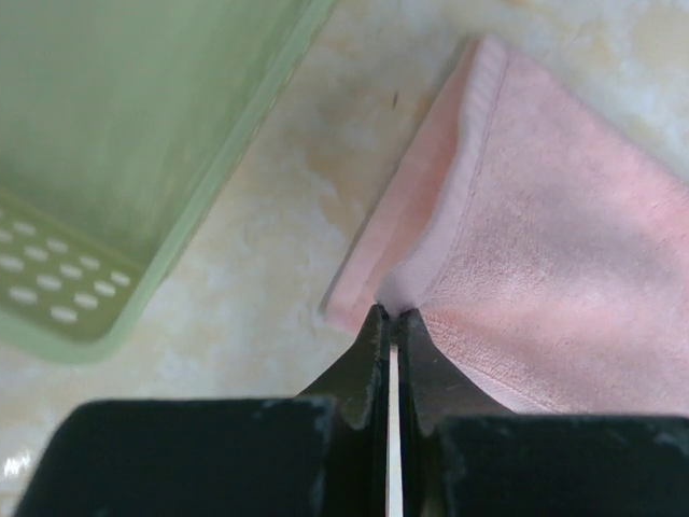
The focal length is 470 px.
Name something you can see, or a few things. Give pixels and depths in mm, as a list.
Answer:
- green basket (94, 162): 238 mm

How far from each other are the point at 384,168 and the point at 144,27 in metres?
0.132

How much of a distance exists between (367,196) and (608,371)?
0.176 meters

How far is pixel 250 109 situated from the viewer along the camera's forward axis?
238mm

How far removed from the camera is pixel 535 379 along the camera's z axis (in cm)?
25.0

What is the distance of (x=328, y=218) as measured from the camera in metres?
0.249

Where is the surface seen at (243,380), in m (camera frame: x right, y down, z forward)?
(-0.054, 0.067, 0.261)

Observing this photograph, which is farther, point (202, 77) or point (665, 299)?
point (665, 299)

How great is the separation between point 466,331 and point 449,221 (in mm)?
58

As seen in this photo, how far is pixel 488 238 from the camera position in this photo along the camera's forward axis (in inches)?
9.39

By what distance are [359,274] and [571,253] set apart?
118 millimetres

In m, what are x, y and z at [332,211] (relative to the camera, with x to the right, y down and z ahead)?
(-0.006, -0.025, 0.249)

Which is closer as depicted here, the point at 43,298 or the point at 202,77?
the point at 43,298

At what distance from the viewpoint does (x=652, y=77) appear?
24.5 cm

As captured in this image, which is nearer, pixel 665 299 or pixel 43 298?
pixel 43 298

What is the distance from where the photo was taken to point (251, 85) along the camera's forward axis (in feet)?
0.773

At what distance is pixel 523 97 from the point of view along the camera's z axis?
9.35 inches

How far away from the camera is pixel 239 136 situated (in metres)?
0.239
